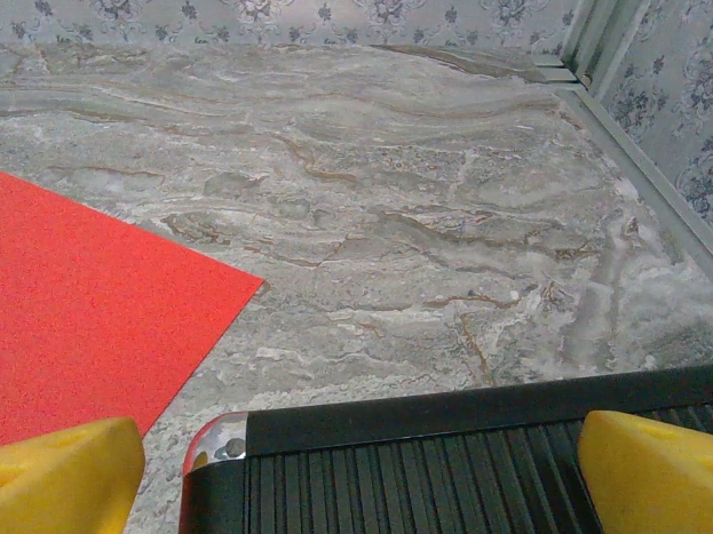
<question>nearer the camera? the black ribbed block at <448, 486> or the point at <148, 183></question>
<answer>black ribbed block at <448, 486></answer>
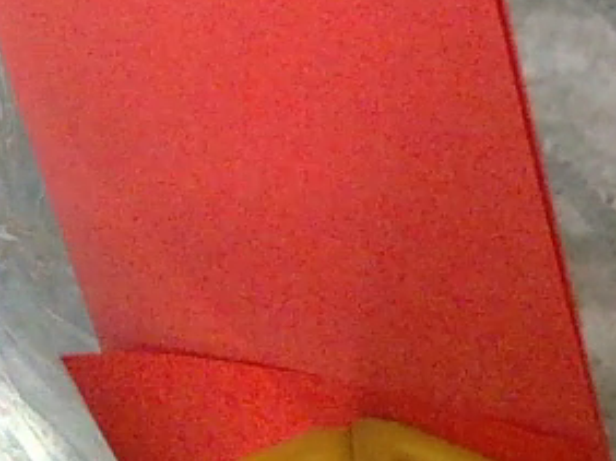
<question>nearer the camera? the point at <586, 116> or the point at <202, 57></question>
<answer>point at <586, 116></answer>
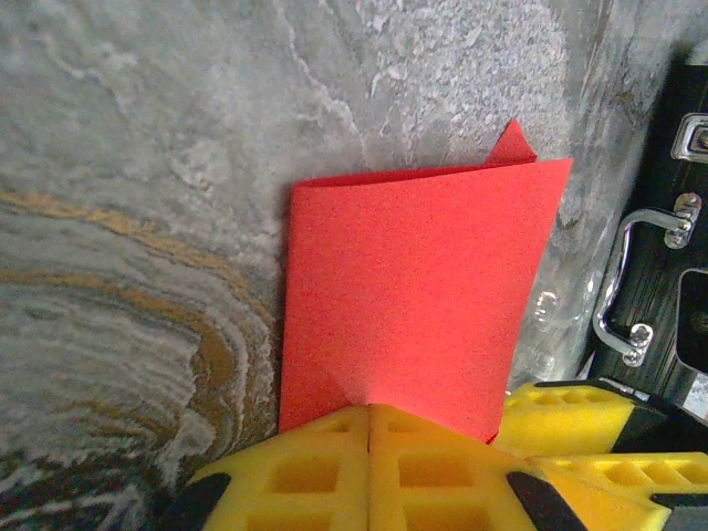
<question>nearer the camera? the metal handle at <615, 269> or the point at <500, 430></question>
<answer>point at <500, 430></answer>
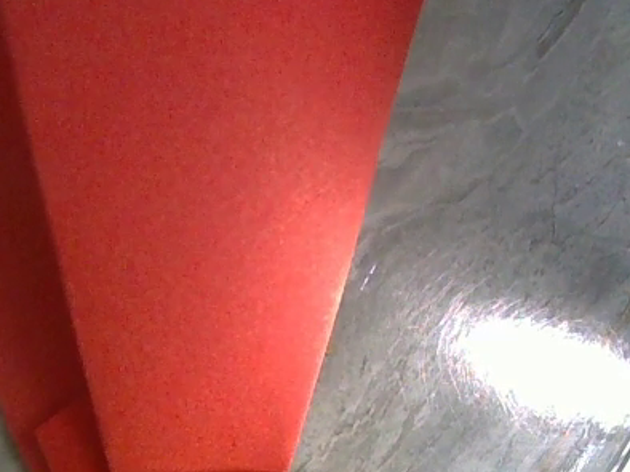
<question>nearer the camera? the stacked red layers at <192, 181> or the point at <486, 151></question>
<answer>stacked red layers at <192, 181></answer>
